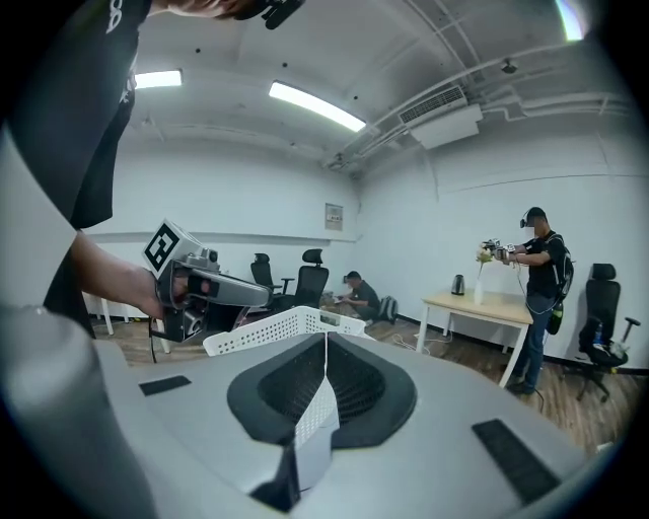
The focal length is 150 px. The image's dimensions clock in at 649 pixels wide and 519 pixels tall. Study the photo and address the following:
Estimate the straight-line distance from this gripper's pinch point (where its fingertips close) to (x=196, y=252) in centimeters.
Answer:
21.5

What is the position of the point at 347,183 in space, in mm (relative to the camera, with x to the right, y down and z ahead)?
(494, -1750, 3338)

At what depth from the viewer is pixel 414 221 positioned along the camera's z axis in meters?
2.362

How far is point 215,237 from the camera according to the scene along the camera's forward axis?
7.182ft

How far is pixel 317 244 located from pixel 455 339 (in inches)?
112.90

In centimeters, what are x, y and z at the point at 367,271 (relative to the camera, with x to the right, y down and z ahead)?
(90.3, 26.0, 326.3)

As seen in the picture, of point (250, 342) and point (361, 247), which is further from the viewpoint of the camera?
point (361, 247)

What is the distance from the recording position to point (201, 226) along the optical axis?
6.624 feet

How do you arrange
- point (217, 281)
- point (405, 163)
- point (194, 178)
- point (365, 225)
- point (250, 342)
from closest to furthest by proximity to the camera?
point (217, 281)
point (250, 342)
point (194, 178)
point (405, 163)
point (365, 225)

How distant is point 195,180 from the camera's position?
188.8 cm

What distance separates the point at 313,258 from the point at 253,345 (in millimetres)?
1469

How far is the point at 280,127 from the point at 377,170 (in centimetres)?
211.1

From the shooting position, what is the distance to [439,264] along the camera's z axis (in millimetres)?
2012

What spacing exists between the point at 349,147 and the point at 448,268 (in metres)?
2.718

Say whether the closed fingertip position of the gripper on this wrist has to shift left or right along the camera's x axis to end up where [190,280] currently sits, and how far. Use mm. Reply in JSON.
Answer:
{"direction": "left", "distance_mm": 166}

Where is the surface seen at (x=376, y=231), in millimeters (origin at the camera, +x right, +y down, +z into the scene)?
(1046, -570, 3054)

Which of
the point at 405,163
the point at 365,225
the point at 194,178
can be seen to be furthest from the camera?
the point at 365,225

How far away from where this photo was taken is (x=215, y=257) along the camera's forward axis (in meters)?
0.222

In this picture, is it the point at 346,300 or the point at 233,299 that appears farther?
the point at 346,300

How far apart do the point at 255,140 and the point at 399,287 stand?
3694 mm

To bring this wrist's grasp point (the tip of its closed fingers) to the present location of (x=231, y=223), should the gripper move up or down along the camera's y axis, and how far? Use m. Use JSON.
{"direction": "up", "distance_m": 0.640}

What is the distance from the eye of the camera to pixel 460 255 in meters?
1.745

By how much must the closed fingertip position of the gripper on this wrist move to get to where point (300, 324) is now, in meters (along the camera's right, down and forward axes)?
(-0.086, 0.188, 0.428)

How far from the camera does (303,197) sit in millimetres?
2856

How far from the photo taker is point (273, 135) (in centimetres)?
203.0

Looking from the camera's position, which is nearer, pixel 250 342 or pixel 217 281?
pixel 217 281

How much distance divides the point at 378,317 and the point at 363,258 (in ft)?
4.398
